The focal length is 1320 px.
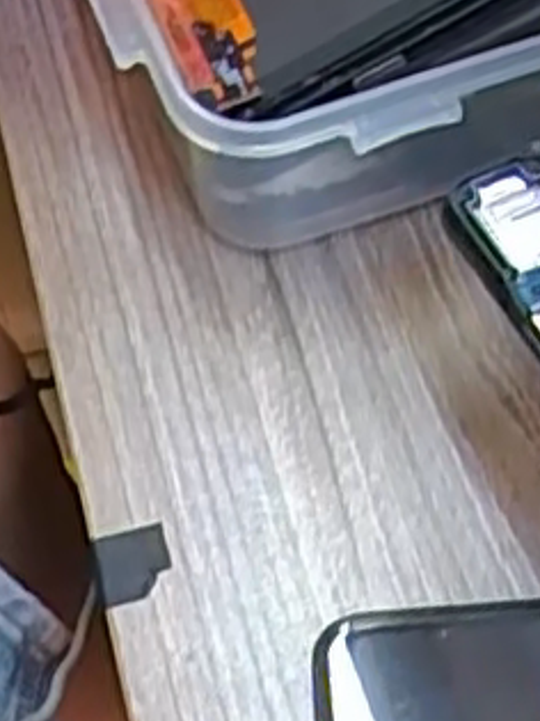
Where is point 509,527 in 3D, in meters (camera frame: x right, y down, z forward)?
(0.049, 0.034, 0.271)

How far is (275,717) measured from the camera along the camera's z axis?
25.2 cm

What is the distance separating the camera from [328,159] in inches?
11.10

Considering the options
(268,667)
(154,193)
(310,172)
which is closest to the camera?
(268,667)

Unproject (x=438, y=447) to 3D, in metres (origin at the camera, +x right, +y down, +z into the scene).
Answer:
(0.036, 0.018, 0.279)

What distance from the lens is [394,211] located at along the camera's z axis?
305 millimetres

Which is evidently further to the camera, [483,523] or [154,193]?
[154,193]

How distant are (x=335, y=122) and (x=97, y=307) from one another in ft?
0.245

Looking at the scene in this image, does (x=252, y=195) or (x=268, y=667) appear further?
(x=252, y=195)

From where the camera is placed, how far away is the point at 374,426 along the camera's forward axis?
0.281 metres

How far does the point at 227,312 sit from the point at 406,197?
0.049m

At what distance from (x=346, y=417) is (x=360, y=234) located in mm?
48

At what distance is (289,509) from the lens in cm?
27.4

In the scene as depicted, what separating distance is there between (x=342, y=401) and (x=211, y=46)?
81mm

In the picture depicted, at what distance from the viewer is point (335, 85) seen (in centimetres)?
26.6

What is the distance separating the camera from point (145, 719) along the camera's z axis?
10.03 inches

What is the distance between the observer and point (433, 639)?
9.83 inches

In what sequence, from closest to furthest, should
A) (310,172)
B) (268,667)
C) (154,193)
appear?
(268,667), (310,172), (154,193)

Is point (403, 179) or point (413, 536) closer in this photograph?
point (413, 536)

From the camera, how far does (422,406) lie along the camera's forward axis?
0.284 metres

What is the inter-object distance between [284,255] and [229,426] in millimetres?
44

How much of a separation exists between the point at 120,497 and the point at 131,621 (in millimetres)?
26

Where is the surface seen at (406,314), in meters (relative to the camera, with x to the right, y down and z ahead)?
(0.031, -0.010, 0.295)
